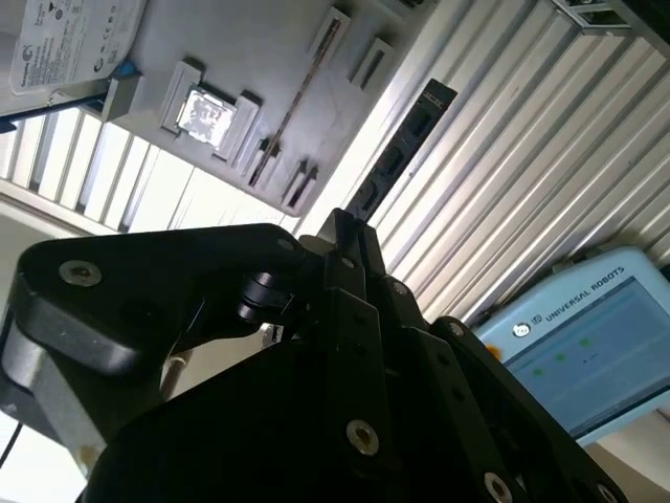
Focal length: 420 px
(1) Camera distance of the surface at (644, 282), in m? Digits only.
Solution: 0.372
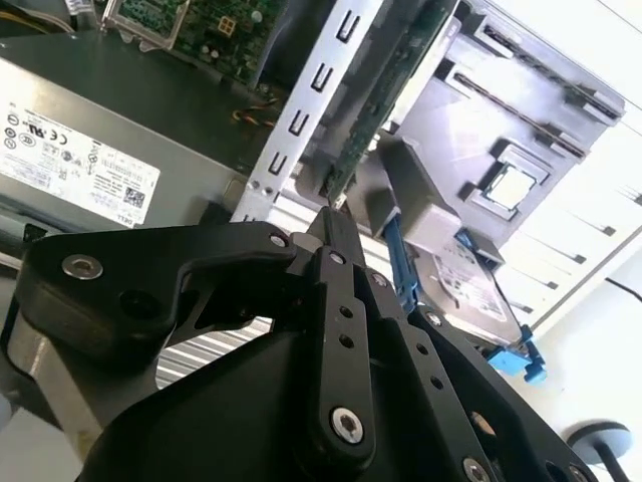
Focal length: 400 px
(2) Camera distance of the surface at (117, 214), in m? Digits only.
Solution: 0.222
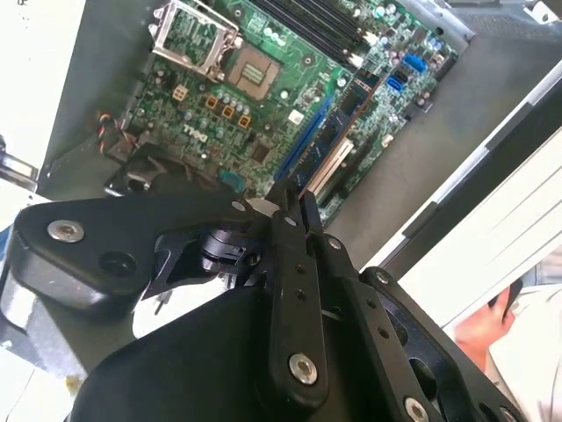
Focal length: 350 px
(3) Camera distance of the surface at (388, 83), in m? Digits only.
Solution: 0.330
